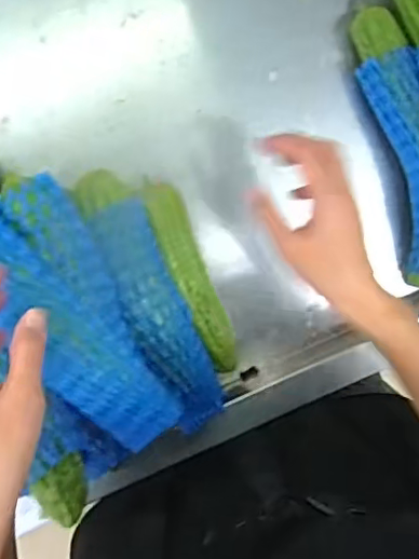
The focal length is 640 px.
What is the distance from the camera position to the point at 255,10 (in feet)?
2.167

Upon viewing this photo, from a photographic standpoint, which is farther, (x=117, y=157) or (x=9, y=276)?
(x=117, y=157)

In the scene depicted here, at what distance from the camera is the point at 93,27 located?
0.653 metres

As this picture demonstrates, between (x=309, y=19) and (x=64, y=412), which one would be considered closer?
(x=64, y=412)

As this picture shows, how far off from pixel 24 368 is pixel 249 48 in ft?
1.442

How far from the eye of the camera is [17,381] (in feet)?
1.240

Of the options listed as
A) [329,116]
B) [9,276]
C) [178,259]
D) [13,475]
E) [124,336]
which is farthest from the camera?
[329,116]

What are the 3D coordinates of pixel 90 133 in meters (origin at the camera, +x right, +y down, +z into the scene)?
(-0.124, -0.152, 0.665)

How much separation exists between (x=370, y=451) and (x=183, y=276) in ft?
0.782

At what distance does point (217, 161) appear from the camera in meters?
0.692

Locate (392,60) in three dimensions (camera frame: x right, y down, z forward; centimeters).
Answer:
(18.4, -22.0, 63.0)

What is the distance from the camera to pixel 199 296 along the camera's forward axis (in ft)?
2.076

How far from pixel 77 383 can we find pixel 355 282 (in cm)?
21.6

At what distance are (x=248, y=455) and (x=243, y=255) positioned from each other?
24.4 centimetres

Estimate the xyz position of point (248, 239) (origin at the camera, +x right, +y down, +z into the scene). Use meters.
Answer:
(0.044, -0.045, 0.707)

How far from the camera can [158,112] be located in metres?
0.670

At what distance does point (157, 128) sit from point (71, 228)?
0.617 ft

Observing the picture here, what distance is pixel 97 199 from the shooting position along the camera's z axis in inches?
22.35

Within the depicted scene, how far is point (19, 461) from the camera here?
36.9cm

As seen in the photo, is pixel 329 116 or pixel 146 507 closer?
pixel 146 507

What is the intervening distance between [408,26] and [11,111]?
409mm

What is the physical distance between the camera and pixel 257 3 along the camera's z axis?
659 mm

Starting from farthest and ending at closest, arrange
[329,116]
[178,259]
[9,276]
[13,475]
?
[329,116]
[178,259]
[9,276]
[13,475]
